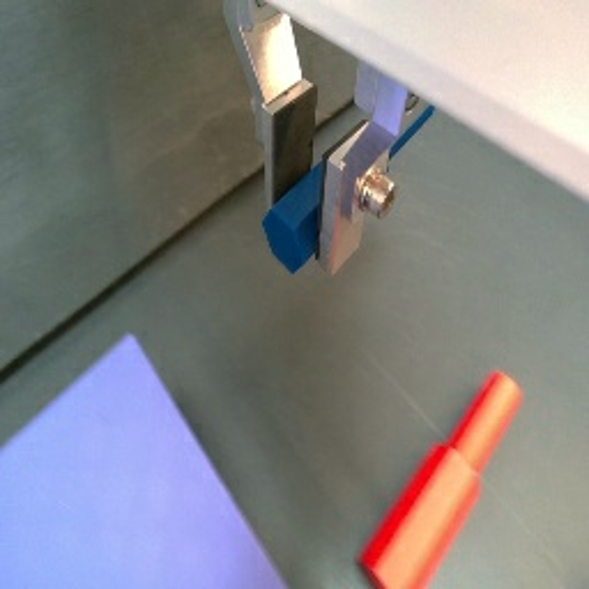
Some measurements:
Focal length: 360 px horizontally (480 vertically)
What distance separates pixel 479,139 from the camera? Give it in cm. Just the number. 28.7
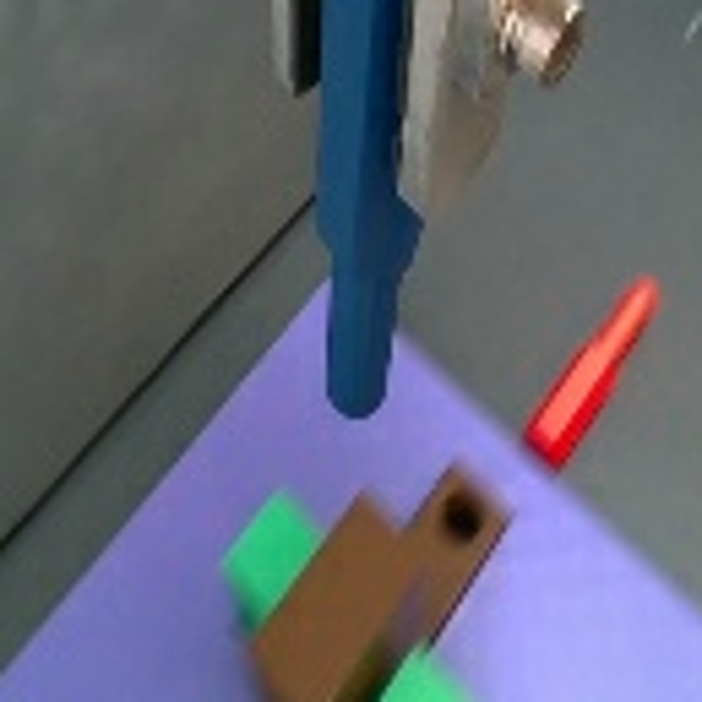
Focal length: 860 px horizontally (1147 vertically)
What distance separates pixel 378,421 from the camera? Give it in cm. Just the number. 41.1
